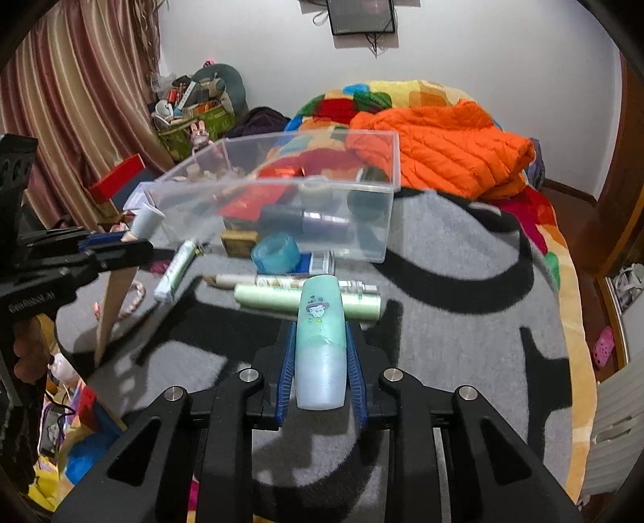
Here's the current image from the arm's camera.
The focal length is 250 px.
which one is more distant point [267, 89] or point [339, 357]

point [267, 89]

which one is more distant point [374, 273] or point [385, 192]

point [374, 273]

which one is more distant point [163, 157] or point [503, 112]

point [163, 157]

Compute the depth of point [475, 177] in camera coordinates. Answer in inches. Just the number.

14.9

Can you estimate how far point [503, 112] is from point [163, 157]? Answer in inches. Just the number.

99.2

